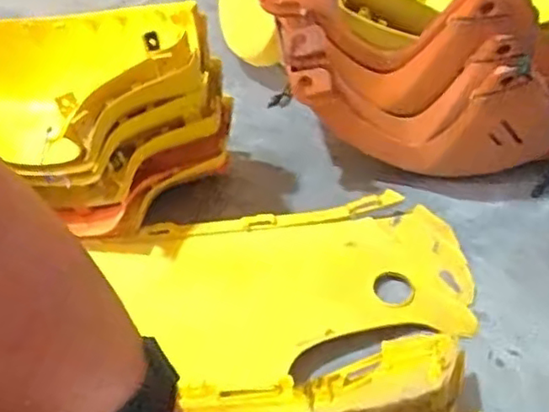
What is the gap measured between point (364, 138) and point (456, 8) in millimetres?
188

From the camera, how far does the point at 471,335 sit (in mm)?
624

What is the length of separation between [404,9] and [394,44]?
0.138ft

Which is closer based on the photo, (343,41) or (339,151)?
(343,41)

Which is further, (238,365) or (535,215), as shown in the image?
(535,215)

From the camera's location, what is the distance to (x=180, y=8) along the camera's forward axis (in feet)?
1.938

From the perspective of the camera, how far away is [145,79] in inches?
22.67

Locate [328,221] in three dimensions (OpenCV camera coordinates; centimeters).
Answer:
(6.0, 1.7, 71.3)

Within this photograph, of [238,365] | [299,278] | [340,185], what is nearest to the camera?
[238,365]

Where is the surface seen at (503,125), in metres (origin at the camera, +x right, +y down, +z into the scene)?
(0.239, -0.084, 0.661)

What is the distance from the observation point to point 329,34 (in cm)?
66.7

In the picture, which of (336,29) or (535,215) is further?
(535,215)

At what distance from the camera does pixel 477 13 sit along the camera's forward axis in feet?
1.920

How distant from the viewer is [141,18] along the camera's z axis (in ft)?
2.077

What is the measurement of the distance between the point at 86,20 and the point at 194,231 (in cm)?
24.0

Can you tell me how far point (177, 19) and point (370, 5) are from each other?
0.619 feet

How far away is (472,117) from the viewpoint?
2.167ft

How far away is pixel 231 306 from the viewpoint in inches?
25.89

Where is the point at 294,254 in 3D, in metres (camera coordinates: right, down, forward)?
(0.022, 0.052, 0.698)

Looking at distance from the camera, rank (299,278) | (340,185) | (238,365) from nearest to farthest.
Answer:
(238,365) < (299,278) < (340,185)

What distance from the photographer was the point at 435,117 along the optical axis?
686 mm

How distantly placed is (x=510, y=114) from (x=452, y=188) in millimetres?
159

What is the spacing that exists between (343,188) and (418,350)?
0.924ft
